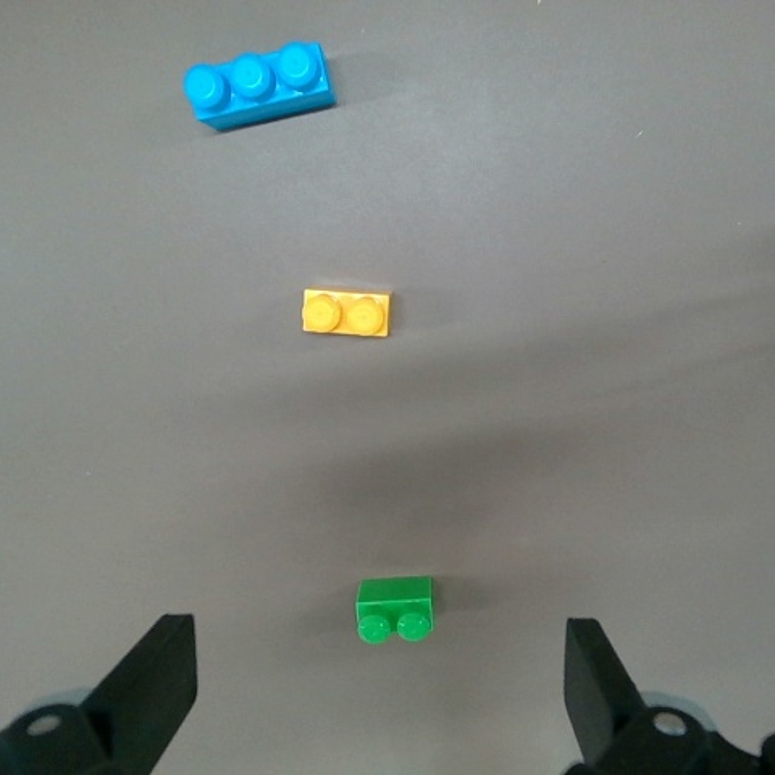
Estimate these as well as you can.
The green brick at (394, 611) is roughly 6.4 cm across.
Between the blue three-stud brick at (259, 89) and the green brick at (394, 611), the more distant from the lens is the green brick.
